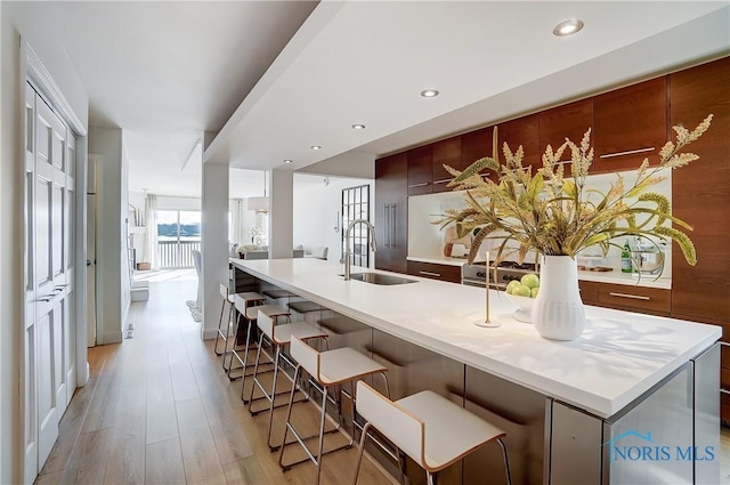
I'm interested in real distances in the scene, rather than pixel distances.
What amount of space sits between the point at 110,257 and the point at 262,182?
501cm

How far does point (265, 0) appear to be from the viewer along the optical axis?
1.84 metres

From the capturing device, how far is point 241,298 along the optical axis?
3074mm

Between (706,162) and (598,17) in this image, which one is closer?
(598,17)

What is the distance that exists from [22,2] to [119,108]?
2.02 metres

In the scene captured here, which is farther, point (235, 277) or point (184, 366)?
point (235, 277)

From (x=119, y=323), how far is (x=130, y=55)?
2982 mm

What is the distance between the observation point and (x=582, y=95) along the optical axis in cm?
293

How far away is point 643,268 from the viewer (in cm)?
287

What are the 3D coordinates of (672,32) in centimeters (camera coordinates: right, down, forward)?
(162, -111, 189)

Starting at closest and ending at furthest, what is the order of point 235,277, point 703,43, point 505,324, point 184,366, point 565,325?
point 565,325 → point 505,324 → point 703,43 → point 184,366 → point 235,277

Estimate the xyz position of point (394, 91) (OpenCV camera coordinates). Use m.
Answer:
(0.17, -0.87, 2.07)

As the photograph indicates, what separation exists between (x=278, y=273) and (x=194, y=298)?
457cm

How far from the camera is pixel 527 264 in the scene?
3662mm

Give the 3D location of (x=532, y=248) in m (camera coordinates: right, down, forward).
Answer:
(0.62, 0.02, 1.33)

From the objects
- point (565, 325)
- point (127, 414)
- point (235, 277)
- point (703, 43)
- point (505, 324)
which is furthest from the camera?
point (235, 277)

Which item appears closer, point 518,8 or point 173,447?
point 518,8

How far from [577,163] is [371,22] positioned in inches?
35.7

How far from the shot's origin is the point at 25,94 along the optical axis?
1600 mm

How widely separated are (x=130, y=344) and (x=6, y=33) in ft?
11.4

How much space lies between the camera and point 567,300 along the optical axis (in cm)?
121

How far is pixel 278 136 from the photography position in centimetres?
301

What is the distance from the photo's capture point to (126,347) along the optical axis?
3.88m
